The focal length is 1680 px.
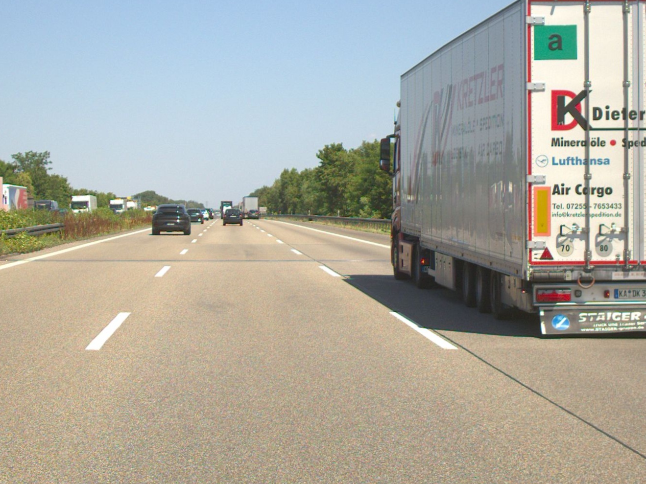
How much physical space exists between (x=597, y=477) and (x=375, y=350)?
820 centimetres

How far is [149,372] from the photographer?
15428 millimetres

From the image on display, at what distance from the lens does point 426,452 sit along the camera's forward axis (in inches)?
416

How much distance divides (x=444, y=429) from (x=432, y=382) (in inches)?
115

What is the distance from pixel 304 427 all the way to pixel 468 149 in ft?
46.3

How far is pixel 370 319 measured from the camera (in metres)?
22.0

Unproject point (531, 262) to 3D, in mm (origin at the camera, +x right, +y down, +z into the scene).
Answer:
(2437, 232, 19769)

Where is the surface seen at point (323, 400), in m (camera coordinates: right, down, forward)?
(0.01, 1.25, 13.31)

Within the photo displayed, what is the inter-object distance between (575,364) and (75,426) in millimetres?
6277

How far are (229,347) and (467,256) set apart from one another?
838cm

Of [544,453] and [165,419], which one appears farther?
[165,419]

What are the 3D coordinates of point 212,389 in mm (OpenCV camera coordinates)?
(-916, 1219, 13902)

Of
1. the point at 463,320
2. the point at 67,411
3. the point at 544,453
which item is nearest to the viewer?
the point at 544,453

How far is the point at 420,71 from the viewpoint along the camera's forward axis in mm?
31310

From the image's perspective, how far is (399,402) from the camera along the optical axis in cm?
1314

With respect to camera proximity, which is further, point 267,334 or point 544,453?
point 267,334

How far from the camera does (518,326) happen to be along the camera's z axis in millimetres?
21204

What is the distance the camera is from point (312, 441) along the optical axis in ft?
36.1

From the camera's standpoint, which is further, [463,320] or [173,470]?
[463,320]

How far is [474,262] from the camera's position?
2468 cm

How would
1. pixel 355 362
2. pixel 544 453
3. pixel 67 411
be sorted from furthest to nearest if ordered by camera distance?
pixel 355 362
pixel 67 411
pixel 544 453

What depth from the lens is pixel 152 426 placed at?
1177cm

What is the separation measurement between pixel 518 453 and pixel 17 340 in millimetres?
9351
